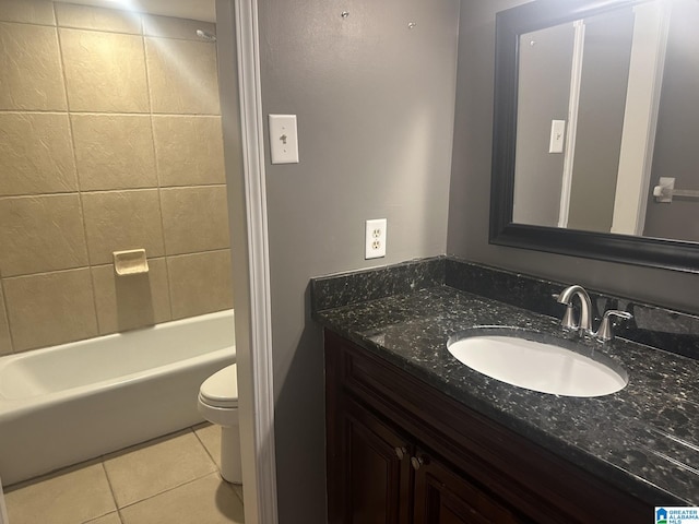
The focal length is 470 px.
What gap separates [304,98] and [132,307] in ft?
6.10

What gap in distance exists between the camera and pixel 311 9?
1248 mm

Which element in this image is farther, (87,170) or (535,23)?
(87,170)

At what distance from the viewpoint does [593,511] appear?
2.53 feet

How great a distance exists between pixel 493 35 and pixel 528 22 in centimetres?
13

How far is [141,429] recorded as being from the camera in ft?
7.40

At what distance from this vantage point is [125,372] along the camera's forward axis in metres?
2.63

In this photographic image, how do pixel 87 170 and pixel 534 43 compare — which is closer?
pixel 534 43

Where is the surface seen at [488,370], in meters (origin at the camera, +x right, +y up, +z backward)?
(0.37, -0.29, -1.24)

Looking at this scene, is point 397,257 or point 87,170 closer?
point 397,257

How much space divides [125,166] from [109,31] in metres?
0.65

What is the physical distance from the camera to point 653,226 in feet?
3.77

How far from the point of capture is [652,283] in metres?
1.17

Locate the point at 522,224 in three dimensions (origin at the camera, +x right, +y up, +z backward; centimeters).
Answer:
(53, 12, -144)

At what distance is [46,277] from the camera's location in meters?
2.33

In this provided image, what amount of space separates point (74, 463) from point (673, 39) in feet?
8.65

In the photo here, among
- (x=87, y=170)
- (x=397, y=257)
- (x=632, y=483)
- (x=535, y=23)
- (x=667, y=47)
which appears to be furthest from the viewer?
(x=87, y=170)

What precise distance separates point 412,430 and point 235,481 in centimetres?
120

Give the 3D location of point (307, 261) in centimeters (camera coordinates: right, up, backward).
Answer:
(-12, 0, -138)

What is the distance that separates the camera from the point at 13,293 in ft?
7.41

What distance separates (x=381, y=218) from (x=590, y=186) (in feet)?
1.97

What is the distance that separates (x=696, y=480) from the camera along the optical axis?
2.22 feet

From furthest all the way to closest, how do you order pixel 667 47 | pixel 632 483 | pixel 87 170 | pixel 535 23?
1. pixel 87 170
2. pixel 535 23
3. pixel 667 47
4. pixel 632 483
